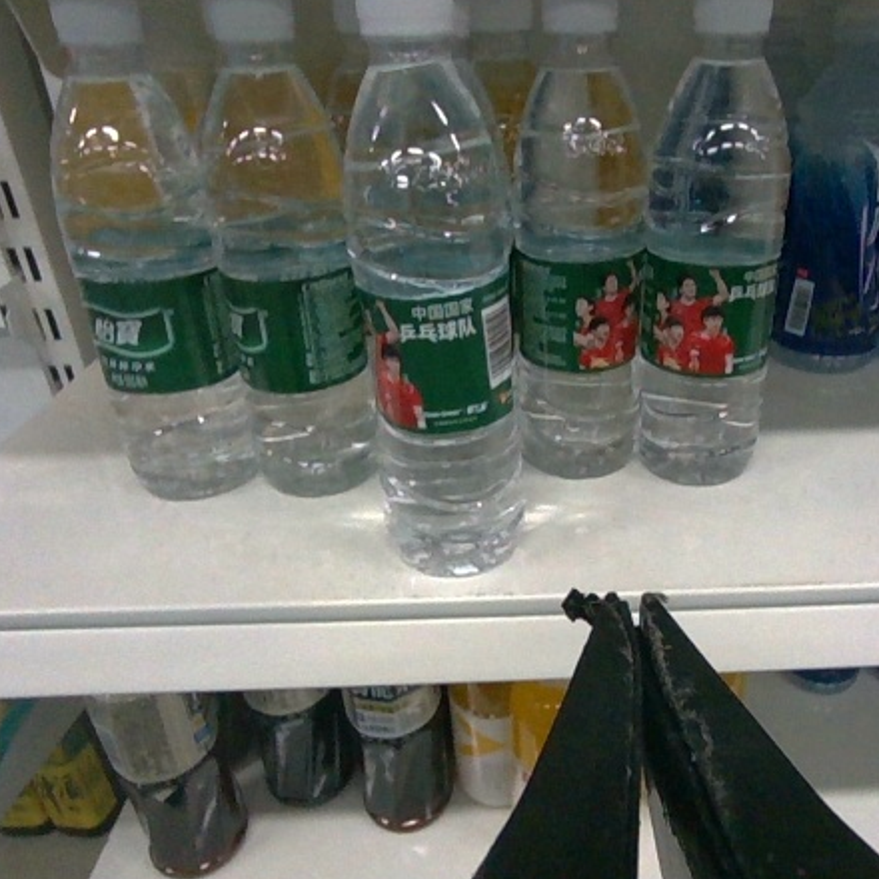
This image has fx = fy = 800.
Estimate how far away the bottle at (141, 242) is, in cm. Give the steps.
Real size ≈ 5.8 cm
Opposite edges: (70, 257), (205, 230)
Size in the image = √((205 - 70)² + (257 - 230)²) = 138 px
Distance from the camera = focal length × real size / size in the image = 800 × 5.8 / 138 = 33.6 cm
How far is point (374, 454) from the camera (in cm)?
41.3
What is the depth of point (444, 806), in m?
0.566
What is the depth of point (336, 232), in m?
0.349
